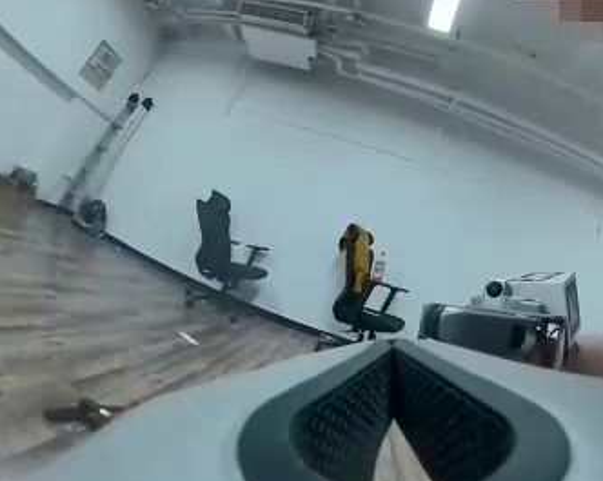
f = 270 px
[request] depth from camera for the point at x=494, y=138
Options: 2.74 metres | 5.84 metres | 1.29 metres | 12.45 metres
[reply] 2.74 metres
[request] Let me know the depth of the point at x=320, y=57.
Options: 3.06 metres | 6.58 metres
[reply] 3.06 metres
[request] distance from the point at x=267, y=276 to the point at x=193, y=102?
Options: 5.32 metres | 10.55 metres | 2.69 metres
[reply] 2.69 metres
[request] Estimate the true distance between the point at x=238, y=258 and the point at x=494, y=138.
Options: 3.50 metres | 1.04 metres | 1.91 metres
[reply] 3.50 metres
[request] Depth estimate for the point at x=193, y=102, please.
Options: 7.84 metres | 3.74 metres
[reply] 3.74 metres
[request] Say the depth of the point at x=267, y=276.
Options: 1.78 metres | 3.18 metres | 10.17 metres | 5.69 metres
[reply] 3.18 metres
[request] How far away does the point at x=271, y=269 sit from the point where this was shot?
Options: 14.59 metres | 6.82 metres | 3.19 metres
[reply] 3.19 metres
